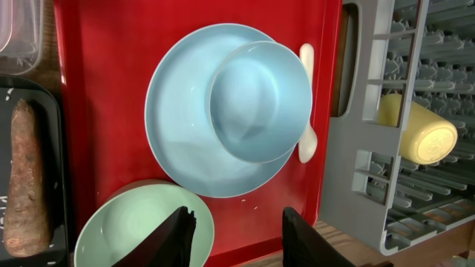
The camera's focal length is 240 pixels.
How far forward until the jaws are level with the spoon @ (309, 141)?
roughly 21.9cm
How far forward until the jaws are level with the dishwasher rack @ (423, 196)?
roughly 19.7cm
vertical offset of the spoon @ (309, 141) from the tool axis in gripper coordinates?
8.1cm down
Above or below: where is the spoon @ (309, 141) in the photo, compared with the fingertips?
above
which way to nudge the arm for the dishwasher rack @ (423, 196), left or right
right
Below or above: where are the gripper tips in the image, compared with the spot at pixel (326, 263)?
above
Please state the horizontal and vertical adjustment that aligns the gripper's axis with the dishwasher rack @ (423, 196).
26.6cm right, 15.8cm down
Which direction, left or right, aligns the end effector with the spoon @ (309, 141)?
right
